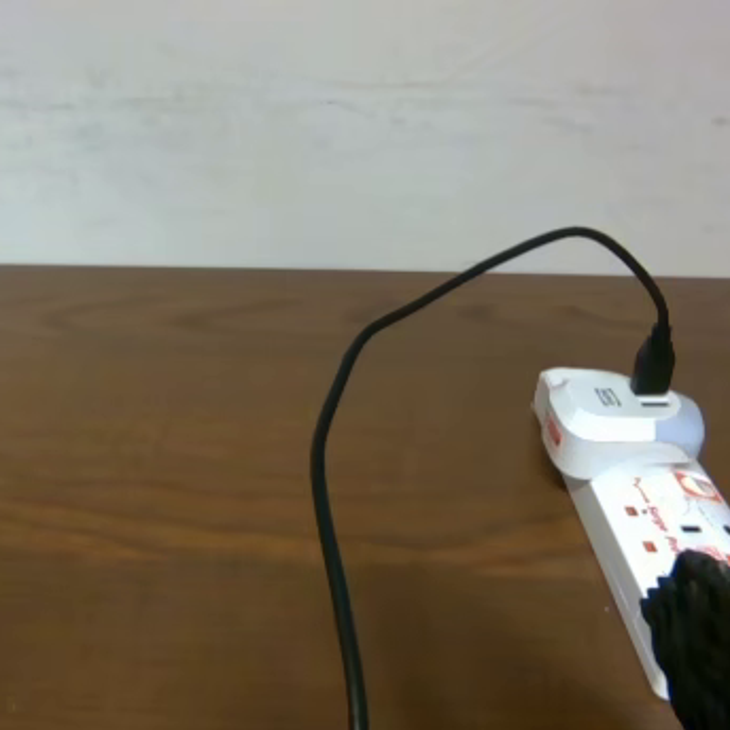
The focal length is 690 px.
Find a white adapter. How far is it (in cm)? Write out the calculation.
Location: (622, 436)
Edges: (591, 540), (713, 486)
Apparent span = √((713 − 591)² + (540 − 486)²) = 133 px
True span ≈ 6.4 cm
Depth = focal length × true span / apparent span = 690 × 6.4 / 133 = 33.2 cm
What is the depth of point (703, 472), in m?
0.332
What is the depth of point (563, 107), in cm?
53.8
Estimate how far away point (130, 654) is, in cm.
27.7
